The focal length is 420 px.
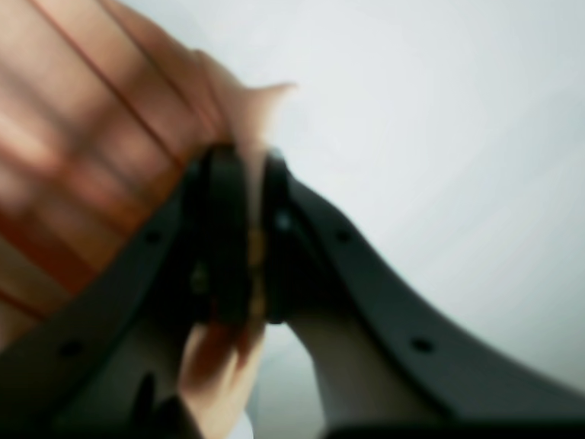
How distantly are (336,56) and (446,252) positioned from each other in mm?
316

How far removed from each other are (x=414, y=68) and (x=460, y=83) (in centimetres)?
5.4

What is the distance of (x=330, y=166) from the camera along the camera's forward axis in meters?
0.519

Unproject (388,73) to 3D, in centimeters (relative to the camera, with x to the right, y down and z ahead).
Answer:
(10.2, -15.7, 45.3)

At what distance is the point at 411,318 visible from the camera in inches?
2.62

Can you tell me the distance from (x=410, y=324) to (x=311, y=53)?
0.419m

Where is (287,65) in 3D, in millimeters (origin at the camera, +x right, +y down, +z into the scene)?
(-6, -166, 444)

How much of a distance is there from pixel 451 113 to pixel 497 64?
0.064 meters

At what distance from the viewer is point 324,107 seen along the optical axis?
0.473 metres

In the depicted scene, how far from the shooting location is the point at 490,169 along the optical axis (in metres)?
0.526

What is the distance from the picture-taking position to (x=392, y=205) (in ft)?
1.827

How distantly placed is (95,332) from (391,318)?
1.76 inches

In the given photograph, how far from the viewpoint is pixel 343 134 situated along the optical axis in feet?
1.624

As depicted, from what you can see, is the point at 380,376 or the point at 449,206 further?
the point at 449,206

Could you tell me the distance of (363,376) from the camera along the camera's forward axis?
69 millimetres

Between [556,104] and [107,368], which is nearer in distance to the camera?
[107,368]

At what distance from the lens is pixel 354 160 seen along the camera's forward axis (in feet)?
1.690

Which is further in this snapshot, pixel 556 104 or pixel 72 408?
pixel 556 104

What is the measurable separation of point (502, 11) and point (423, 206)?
235 millimetres

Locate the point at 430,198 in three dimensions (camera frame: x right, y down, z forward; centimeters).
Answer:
(17.3, -2.8, 55.2)

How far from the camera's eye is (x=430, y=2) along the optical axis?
0.413 meters
